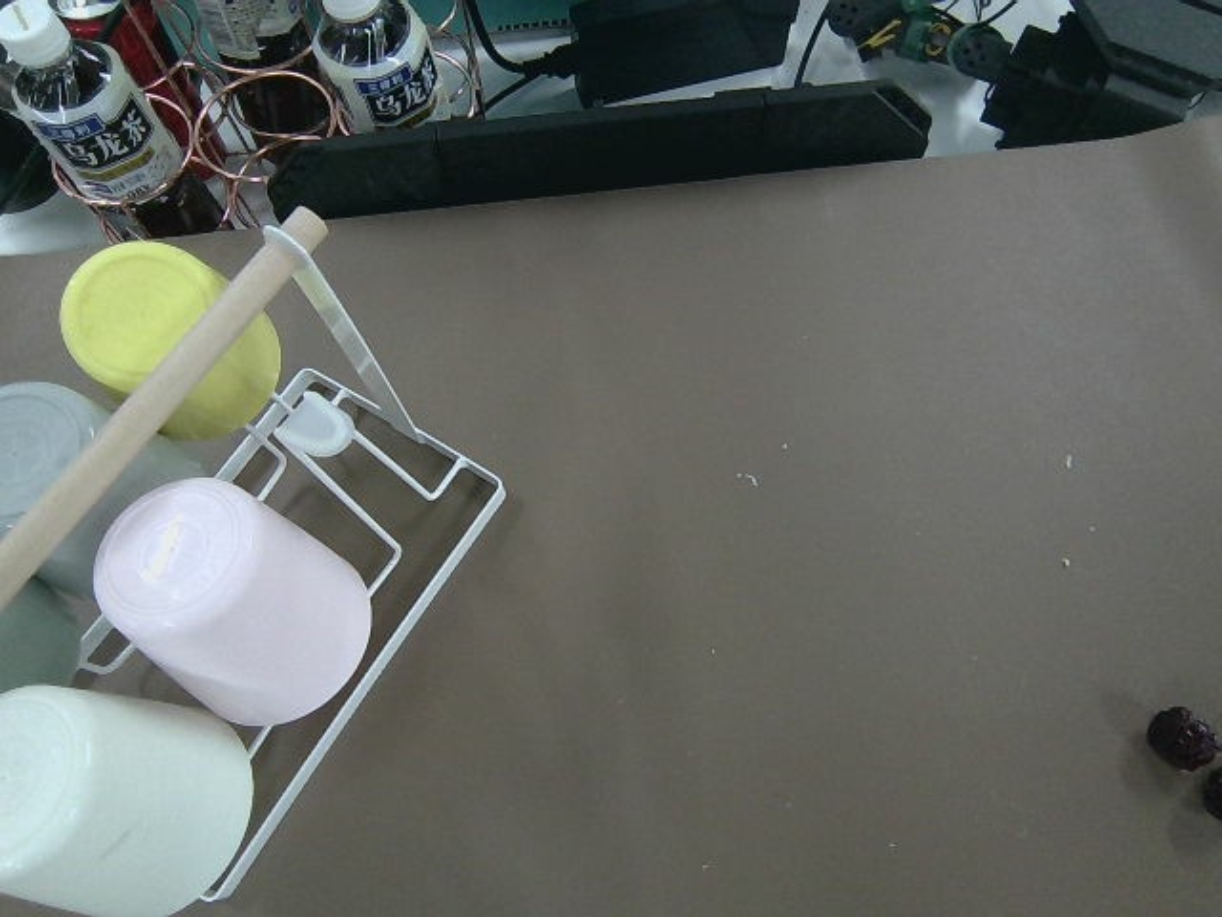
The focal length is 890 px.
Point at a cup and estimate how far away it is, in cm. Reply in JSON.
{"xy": [226, 593], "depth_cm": 28.0}
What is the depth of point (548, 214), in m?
0.524
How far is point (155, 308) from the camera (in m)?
0.322
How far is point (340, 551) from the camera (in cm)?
44.9
